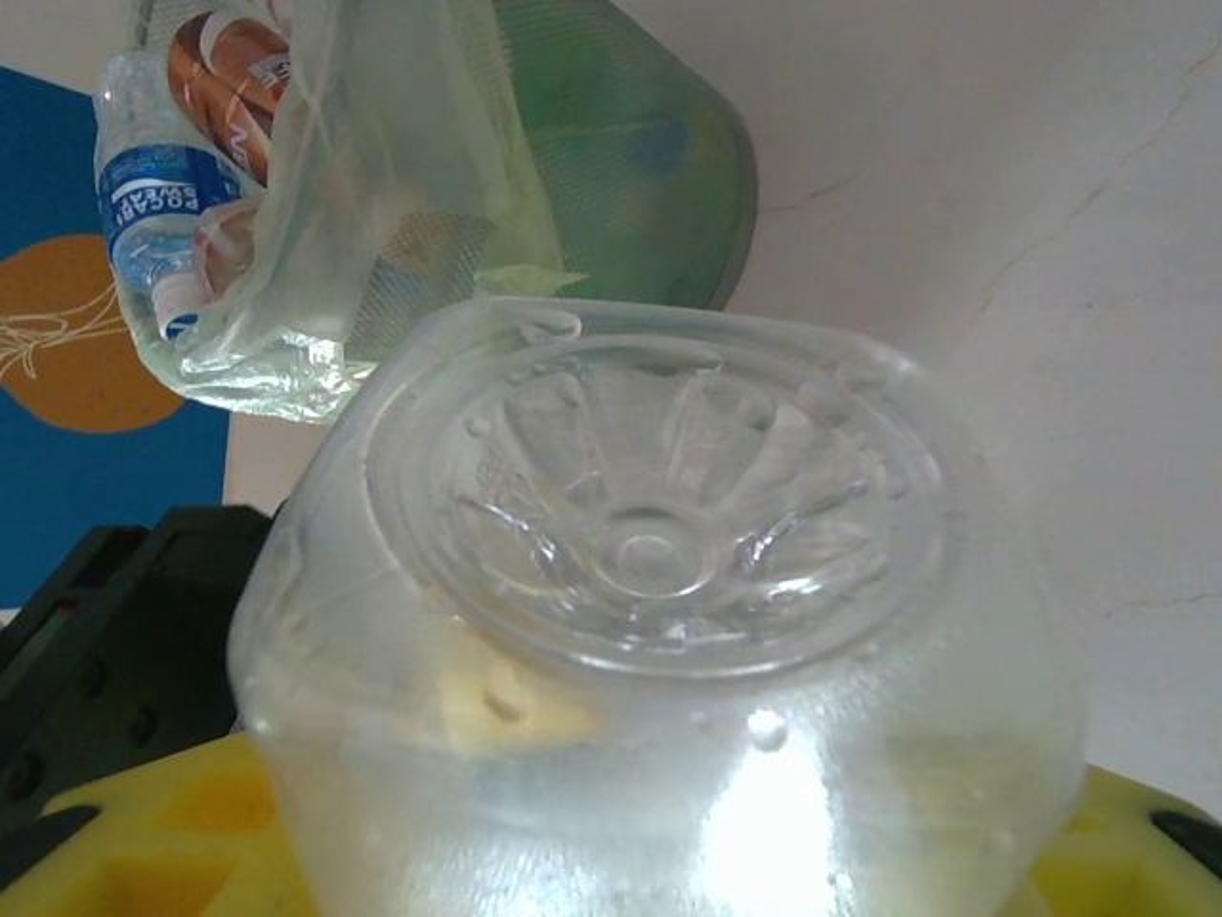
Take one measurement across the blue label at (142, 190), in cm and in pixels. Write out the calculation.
Real size ≈ 5.7 cm
Opposite edges: (100, 208), (218, 159)
Size in the image = √((218 − 100)² + (208 − 159)²) = 128 px
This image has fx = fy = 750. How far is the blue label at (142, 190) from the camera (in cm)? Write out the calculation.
Depth = focal length × real size ÷ size in the image = 750 × 5.7 ÷ 128 = 33.4 cm
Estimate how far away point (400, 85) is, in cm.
24.5
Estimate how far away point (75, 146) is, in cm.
58.5
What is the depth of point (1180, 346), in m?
0.310
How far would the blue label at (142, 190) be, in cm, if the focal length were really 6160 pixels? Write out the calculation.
Depth = focal length × real size ÷ size in the image = 6160 × 5.7 ÷ 128 = 274.3 cm
